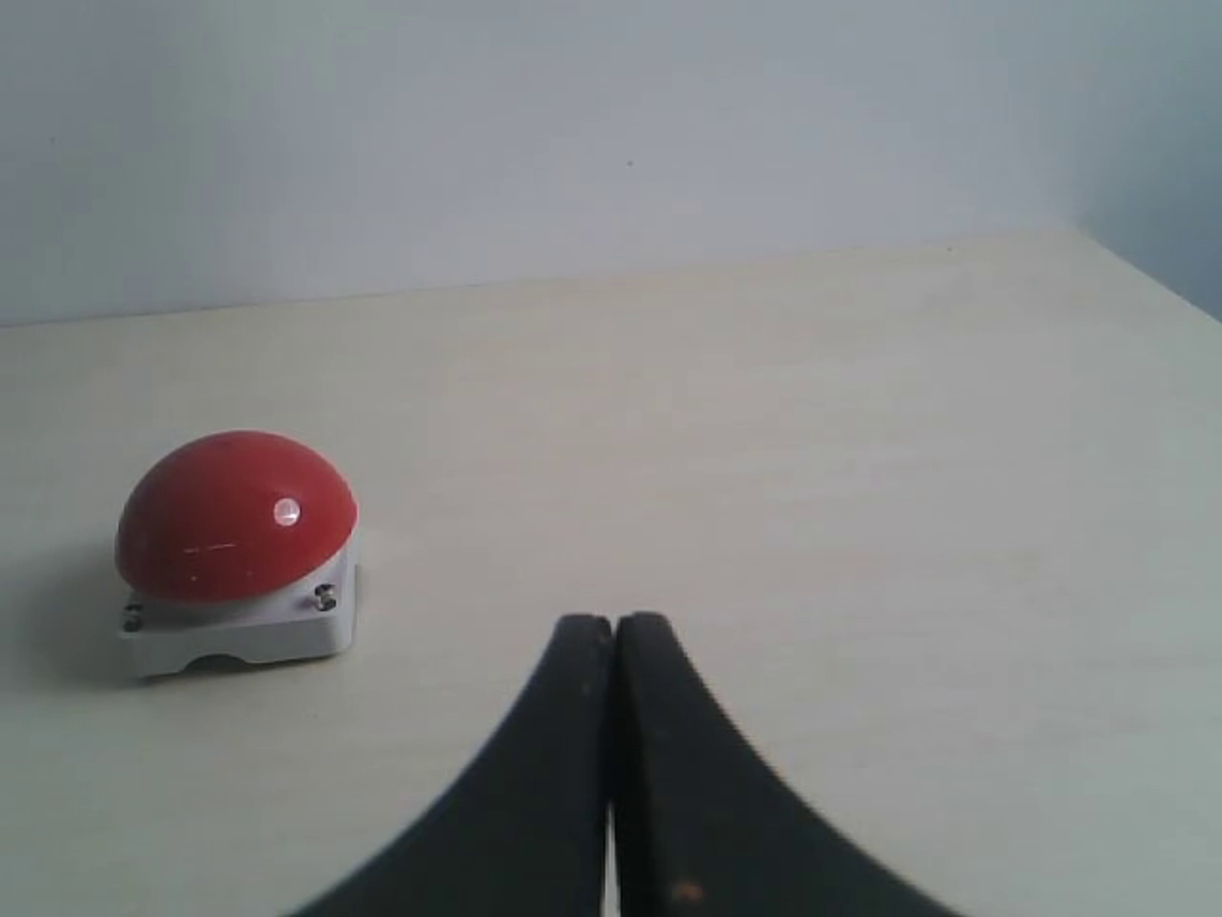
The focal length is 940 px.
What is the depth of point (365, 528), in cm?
45.5
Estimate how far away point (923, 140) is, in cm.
67.5
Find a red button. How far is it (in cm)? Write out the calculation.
Position in the image: (243, 511)
Opposite edges: (236, 432), (236, 598)
Apparent span = 598 - 432 = 166 px
Physical span: about 6.8 cm
Depth = focal length * physical span / apparent span = 940 * 6.8 / 166 = 38.5 cm
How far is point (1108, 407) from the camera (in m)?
0.522
